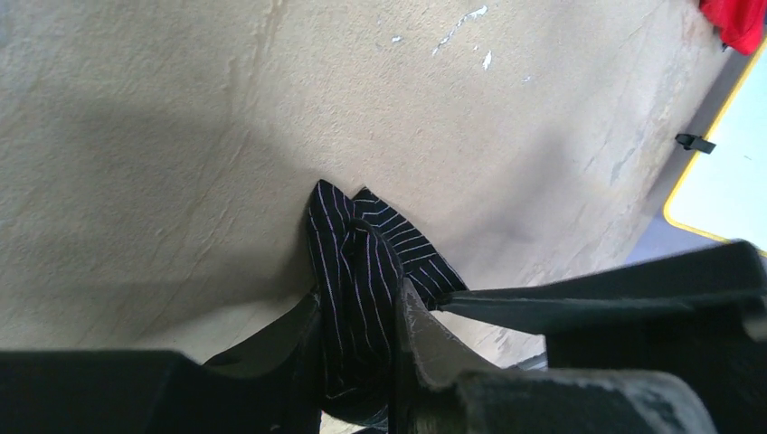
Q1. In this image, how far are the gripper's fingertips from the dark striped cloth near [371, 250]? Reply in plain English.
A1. Straight-line range from the fingertips to the dark striped cloth near [371, 250]: 1.6 cm.

